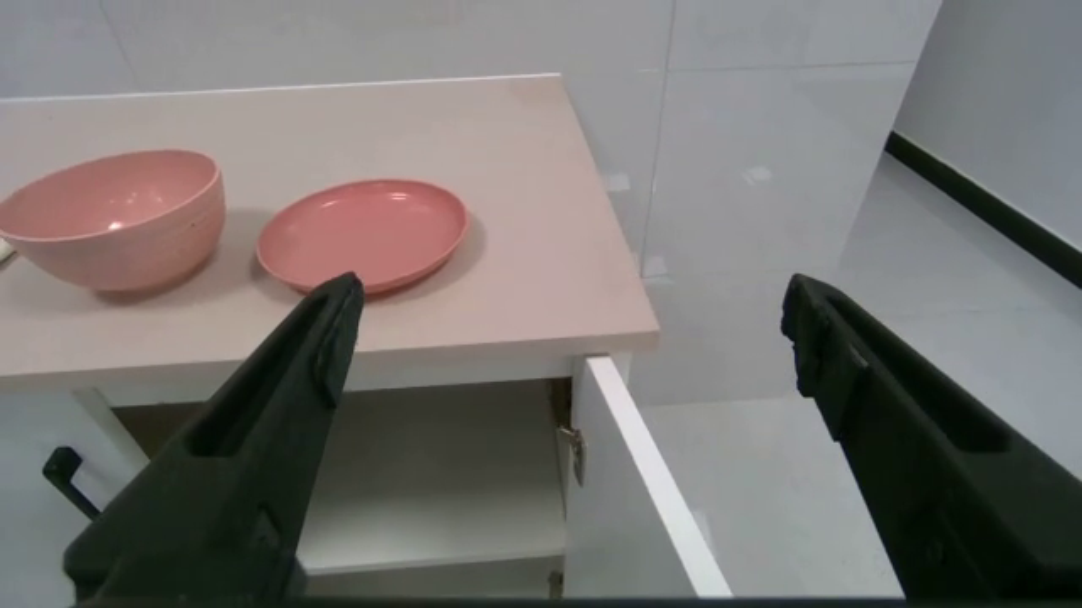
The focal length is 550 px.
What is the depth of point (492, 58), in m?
0.822
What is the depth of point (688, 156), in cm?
95.0
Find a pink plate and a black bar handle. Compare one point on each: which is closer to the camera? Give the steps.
Pink plate: at (377, 228), depth ≈ 47.0 cm
Black bar handle: at (65, 461), depth ≈ 42.5 cm
Compare the depths: 42.5 < 47.0
Closer to the camera: black bar handle
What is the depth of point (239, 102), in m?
0.718
